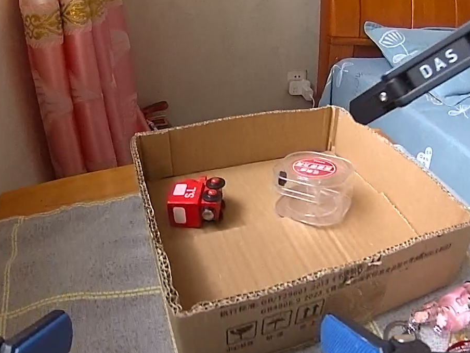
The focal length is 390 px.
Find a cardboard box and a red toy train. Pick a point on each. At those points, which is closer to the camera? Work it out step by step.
Cardboard box: at (257, 313), depth ≈ 22.8 cm
Red toy train: at (196, 200), depth ≈ 35.0 cm
Compare the depths: 22.8 < 35.0
Answer: cardboard box
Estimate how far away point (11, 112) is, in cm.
57.8
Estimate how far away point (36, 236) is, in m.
0.39
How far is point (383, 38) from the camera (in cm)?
111.1
